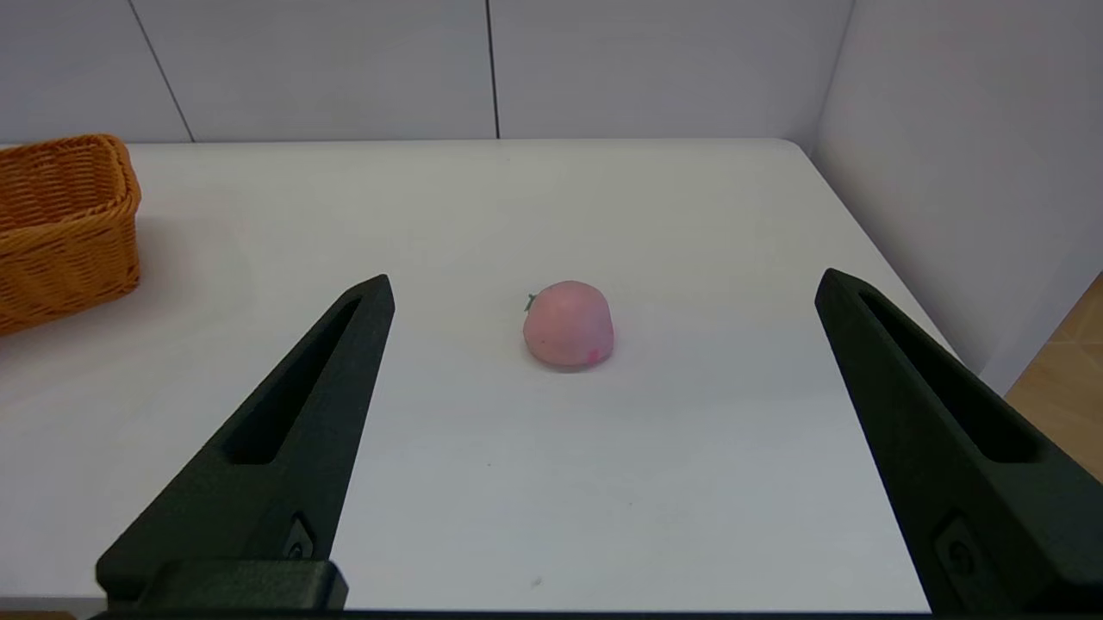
| the peach range from camera | 340 millimeters |
| the peach aperture needed | 58 millimeters |
